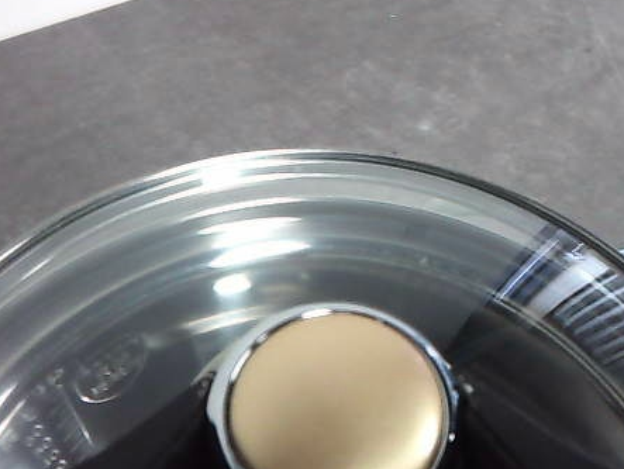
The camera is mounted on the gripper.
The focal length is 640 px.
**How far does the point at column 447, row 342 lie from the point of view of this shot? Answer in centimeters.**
I'd say 17 cm.

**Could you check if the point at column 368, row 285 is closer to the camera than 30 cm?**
yes

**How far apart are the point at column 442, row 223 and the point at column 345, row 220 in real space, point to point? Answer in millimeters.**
~27 mm

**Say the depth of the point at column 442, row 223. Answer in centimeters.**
The depth is 17 cm.

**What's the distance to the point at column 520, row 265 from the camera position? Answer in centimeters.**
Close to 17 cm.

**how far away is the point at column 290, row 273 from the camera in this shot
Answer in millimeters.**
Estimated at 176 mm.

